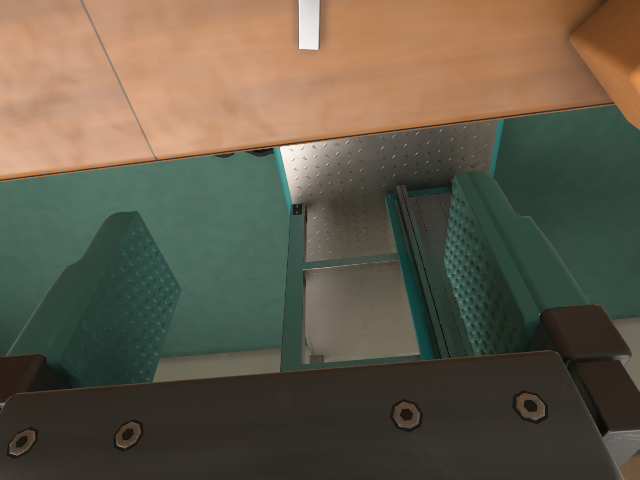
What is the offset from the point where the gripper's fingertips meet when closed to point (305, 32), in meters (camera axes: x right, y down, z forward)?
(-0.003, -0.123, 0.106)

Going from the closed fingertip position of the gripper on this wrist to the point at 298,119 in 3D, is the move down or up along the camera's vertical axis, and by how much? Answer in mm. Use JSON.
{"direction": "up", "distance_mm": 84}

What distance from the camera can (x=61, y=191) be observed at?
1220mm

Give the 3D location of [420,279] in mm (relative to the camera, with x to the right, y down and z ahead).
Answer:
(201, 79, 799)

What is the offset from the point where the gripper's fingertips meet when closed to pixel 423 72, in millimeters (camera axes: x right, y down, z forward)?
(73, -108, 127)

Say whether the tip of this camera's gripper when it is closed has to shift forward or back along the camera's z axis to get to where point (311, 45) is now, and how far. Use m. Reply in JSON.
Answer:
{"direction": "forward", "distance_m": 0.111}

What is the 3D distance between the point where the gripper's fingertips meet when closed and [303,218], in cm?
90.8

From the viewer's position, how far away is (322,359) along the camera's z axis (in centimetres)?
112.7

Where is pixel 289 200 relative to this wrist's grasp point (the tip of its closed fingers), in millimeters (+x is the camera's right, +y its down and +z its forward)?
(-77, -107, 951)

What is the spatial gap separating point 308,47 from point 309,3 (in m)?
0.024

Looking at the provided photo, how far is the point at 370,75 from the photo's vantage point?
0.259 meters

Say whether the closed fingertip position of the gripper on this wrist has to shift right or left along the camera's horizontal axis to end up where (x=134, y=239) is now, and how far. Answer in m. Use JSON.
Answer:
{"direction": "left", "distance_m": 0.049}

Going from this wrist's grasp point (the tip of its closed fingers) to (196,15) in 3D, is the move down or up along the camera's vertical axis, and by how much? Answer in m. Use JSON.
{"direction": "up", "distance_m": 0.131}

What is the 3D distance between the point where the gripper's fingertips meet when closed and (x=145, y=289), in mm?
51

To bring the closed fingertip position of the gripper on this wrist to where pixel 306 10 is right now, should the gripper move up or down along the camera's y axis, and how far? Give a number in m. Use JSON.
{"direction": "up", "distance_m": 0.132}

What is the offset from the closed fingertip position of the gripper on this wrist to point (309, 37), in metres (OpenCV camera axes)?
(0.000, -0.121, 0.108)

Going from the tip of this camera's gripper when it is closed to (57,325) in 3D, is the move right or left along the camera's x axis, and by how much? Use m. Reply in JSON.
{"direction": "left", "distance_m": 0.053}

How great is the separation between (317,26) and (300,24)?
0.010 m

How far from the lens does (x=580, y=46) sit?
23.2cm

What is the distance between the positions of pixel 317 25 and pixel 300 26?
0.010m
